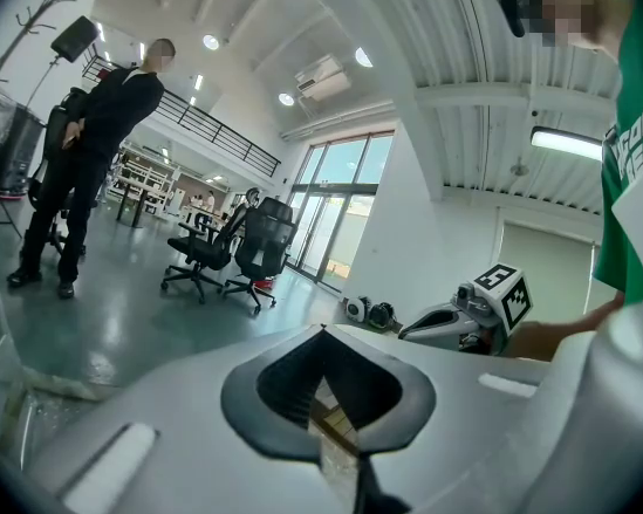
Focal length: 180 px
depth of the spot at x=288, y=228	1.610 m
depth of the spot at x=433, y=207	2.651 m
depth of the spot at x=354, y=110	3.677 m
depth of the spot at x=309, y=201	5.126 m
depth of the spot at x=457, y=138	1.443 m
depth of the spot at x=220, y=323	1.275 m
